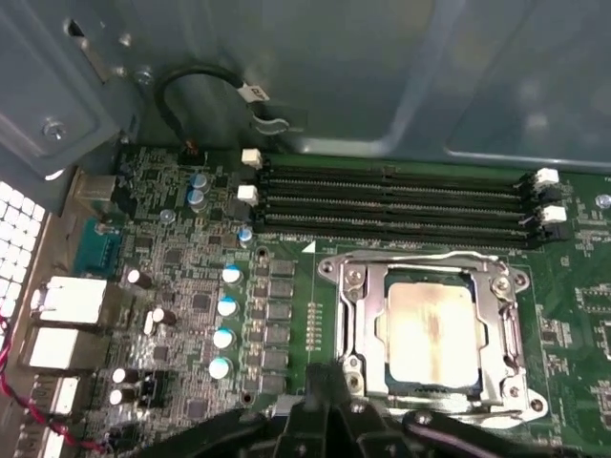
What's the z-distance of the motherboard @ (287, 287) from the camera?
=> Looks like 174 mm.
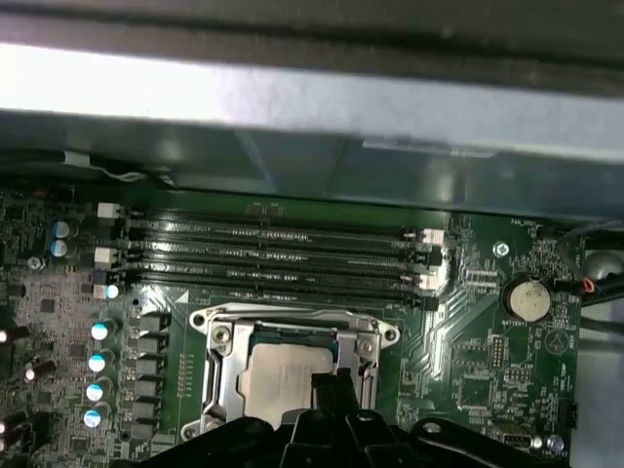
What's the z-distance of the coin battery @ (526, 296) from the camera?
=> Looks like 186 mm.
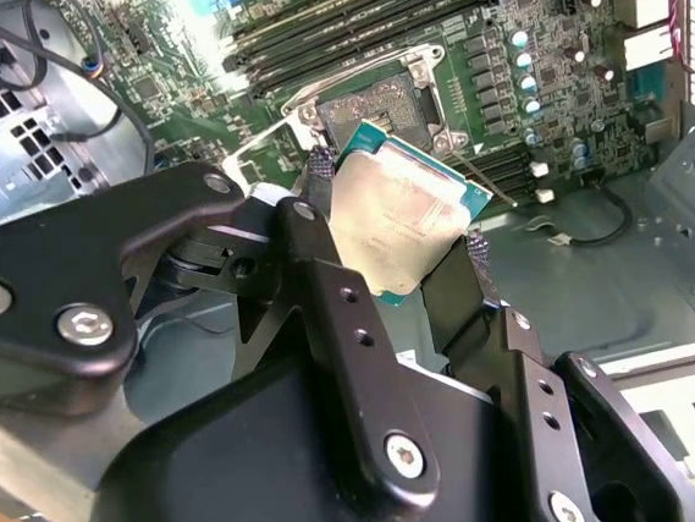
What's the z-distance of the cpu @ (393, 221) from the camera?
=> Looks like 145 mm.
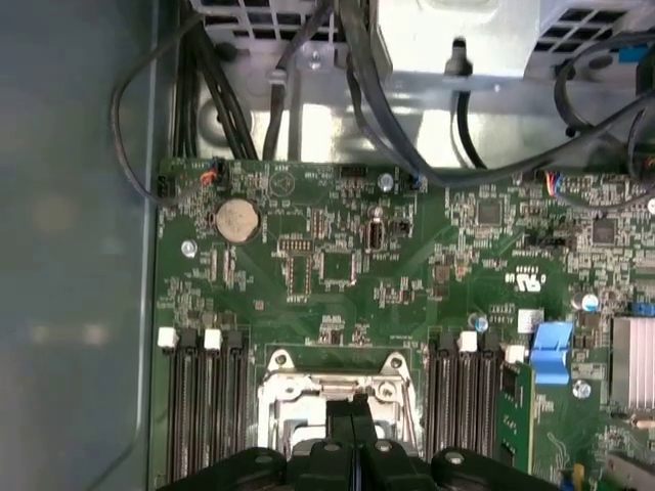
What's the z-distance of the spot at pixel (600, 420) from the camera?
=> Looks like 199 mm.
